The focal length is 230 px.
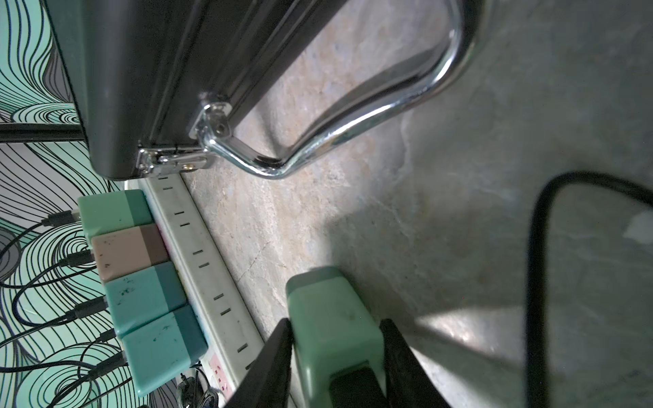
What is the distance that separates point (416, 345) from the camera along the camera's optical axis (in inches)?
3.63

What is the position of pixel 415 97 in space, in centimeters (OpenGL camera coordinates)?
(2.4, 2.8, -6.7)

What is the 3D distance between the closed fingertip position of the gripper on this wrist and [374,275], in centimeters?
2.8

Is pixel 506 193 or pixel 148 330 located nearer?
pixel 506 193

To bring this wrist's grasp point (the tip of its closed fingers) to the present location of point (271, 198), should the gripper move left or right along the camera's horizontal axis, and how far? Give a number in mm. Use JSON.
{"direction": "left", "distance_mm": 36}

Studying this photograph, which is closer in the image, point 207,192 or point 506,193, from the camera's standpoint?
point 506,193

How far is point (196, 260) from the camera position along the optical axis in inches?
7.70

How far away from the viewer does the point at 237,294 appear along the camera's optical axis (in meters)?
0.19

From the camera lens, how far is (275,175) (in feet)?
0.37

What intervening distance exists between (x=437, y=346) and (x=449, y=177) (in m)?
0.06

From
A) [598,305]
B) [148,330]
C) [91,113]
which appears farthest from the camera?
[148,330]

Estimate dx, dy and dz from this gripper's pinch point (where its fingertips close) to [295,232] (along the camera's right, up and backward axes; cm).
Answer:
(-2.1, 3.5, -3.3)

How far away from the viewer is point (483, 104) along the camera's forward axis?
0.06 meters

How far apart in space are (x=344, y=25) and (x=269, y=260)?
127mm

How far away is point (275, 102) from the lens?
11.4 centimetres

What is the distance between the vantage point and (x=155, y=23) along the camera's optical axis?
0.07m

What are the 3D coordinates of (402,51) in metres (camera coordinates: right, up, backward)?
(0.022, 0.043, -0.071)

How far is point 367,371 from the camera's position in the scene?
72 millimetres

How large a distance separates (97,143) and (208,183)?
0.261ft

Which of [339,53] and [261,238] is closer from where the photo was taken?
[339,53]

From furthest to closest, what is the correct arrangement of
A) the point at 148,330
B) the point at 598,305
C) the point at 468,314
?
1. the point at 148,330
2. the point at 468,314
3. the point at 598,305

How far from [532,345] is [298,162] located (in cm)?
9.8

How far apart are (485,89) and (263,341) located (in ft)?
0.67

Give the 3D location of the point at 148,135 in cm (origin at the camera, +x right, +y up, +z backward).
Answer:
(-9.0, 3.0, -11.2)

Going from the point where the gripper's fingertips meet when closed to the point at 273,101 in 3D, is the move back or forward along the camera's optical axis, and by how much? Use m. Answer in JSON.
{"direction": "forward", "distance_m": 0.019}

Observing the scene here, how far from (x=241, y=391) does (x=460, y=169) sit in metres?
0.09

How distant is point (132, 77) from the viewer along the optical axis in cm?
7.9
